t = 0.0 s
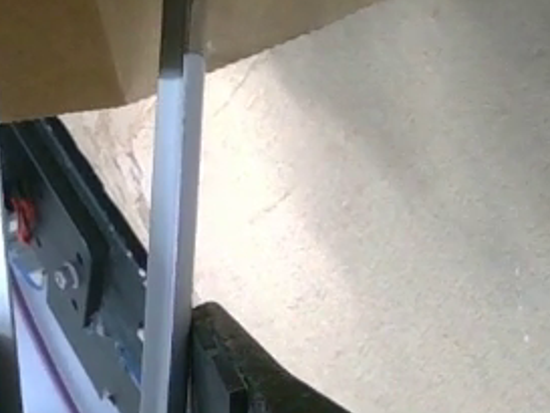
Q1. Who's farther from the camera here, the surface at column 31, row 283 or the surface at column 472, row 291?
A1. surface at column 31, row 283

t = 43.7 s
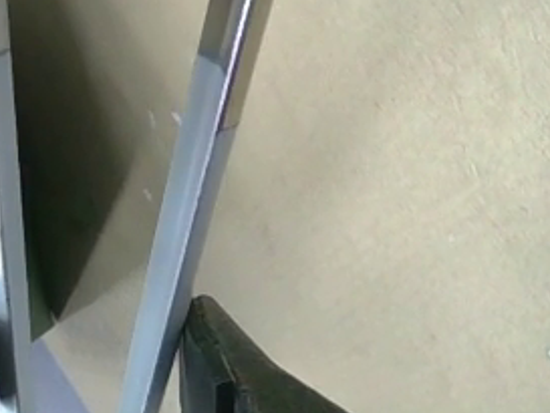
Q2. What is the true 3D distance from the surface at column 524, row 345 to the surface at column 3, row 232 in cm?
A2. 17.1

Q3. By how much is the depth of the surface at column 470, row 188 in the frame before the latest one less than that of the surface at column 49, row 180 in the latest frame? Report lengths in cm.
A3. 31.8

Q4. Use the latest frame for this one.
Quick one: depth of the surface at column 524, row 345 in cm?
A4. 24.8

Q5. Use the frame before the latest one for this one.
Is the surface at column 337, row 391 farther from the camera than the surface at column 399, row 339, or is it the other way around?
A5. surface at column 337, row 391

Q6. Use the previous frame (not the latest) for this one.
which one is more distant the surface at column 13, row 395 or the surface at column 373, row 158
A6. surface at column 373, row 158

